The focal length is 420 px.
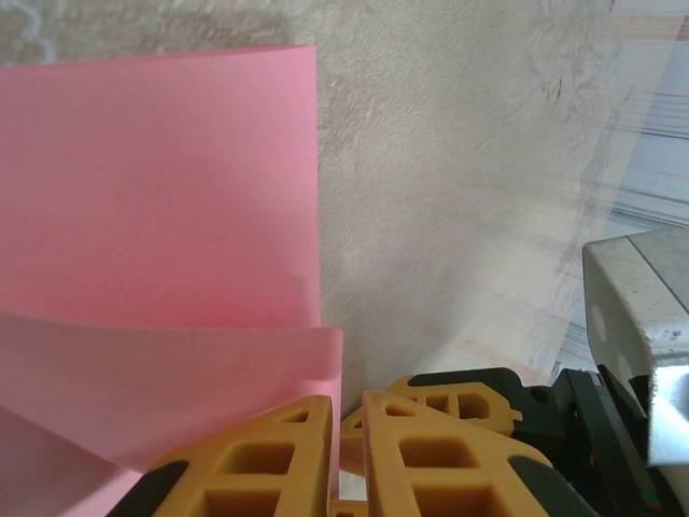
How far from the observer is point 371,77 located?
10.1 centimetres

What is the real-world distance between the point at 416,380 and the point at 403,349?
0.02m

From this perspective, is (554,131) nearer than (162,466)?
No

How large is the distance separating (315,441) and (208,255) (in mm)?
39

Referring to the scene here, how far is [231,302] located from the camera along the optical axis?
0.289 ft

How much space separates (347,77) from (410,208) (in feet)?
0.17

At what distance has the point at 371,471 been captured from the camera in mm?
65

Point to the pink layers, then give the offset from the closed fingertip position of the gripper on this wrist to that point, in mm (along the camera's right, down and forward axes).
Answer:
[163, 215], offset (-31, -41, -23)

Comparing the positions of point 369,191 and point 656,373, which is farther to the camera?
point 369,191

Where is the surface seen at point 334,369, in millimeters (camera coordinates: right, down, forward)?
(-2, 31, 114)

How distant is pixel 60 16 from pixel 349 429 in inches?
5.28

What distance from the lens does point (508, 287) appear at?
26.4 cm

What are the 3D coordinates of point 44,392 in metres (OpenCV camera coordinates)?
(-0.046, 0.021, 0.065)

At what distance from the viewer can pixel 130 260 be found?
0.228ft

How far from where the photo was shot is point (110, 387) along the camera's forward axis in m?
0.07

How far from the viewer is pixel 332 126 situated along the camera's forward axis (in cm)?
9.6

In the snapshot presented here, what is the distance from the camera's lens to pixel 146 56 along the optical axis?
0.06m

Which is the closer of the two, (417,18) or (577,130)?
(417,18)
